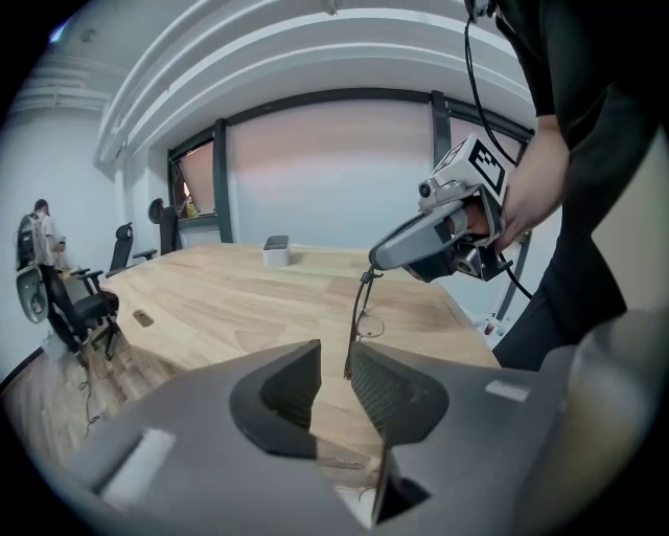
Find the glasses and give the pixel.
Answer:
[360, 315]

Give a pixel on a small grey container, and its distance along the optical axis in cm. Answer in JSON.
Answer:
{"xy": [277, 249], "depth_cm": 57.5}

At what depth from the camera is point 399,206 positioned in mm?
1025

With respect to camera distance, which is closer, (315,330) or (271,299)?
(315,330)

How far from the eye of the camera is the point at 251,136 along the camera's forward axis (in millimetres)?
1020

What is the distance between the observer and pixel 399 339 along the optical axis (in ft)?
0.78

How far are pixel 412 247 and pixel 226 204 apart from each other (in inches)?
63.28

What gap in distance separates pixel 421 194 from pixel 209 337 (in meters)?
0.40

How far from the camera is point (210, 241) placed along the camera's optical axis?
146.8 centimetres

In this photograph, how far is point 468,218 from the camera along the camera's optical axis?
0.13 meters

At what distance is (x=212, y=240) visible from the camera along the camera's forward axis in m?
1.46

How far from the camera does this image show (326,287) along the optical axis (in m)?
0.41

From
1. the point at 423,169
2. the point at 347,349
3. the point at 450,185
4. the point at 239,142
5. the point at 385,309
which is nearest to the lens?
the point at 450,185

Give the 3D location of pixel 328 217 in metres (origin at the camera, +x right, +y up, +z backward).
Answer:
(-0.036, 0.358, -1.146)

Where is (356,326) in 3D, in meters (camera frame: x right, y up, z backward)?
(0.042, -0.110, -0.273)

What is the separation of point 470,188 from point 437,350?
0.768 ft

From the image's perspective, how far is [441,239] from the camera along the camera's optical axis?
12.9 cm

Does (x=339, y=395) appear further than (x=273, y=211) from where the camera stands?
No

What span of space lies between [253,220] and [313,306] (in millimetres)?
1256
